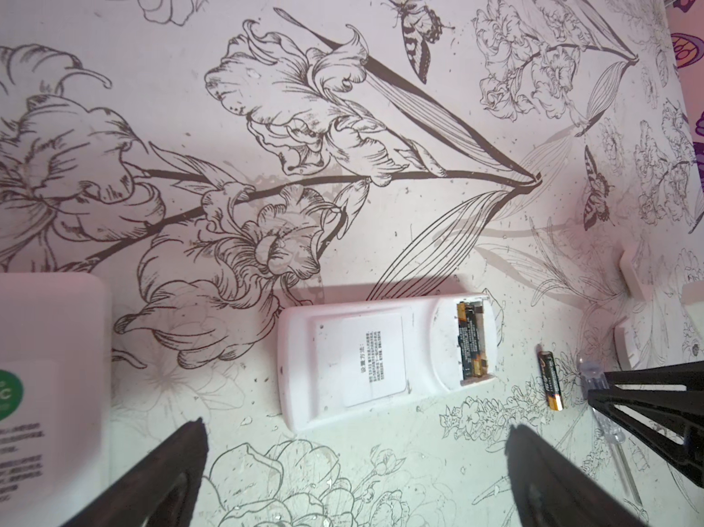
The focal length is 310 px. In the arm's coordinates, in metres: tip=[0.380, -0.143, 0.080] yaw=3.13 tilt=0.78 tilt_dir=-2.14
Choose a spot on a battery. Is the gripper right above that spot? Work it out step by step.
Battery: pixel (546, 358)
Where the gripper would land: (294, 404)
Gap right in the image ≈ 0.212 m
Gap up in the image ≈ 0.007 m
Image right, in the arm's axes = (cos(yaw), sin(yaw)) = (cos(3.13), sin(3.13)) = (-1.000, 0.012)
Image up, in the arm's axes = (-sin(yaw), cos(yaw)) = (-0.012, -1.000)
Move = gap right × image right + gap up × image up = 0.212 × (-1.000, 0.012) + 0.007 × (-0.012, -1.000) = (-0.212, -0.004) m
Goal = tip + move = (0.380, -0.143) + (-0.212, -0.004) = (0.168, -0.147) m
Distance to move = √((-0.212)² + (-0.004)²) = 0.212 m
Lined up (within 0.02 m)? 0.212 ≥ 0.02, so no
